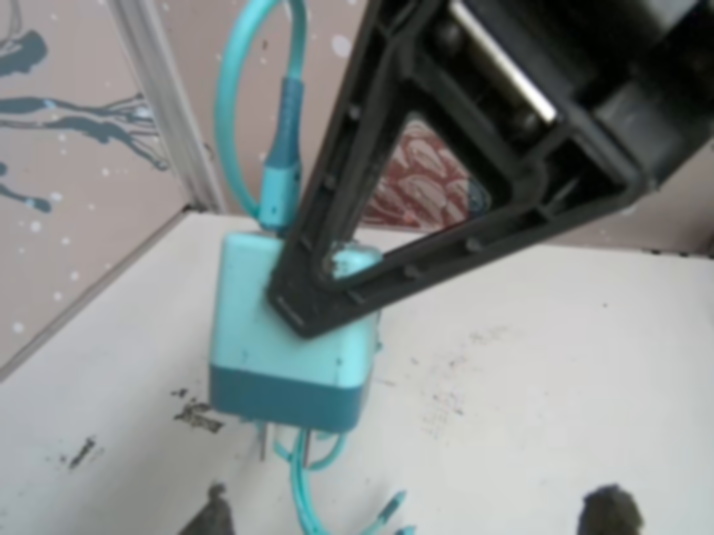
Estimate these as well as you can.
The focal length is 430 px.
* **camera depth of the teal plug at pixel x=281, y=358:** 0.110 meters
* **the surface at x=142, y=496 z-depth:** 0.338 meters
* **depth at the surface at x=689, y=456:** 0.285 meters
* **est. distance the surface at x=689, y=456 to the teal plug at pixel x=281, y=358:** 0.329 meters
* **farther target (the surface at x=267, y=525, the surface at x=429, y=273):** the surface at x=267, y=525
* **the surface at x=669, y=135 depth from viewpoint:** 0.071 meters
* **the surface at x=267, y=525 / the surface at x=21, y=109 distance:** 0.475 meters
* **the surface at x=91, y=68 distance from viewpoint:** 0.557 meters
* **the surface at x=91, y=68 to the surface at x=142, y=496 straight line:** 0.469 meters
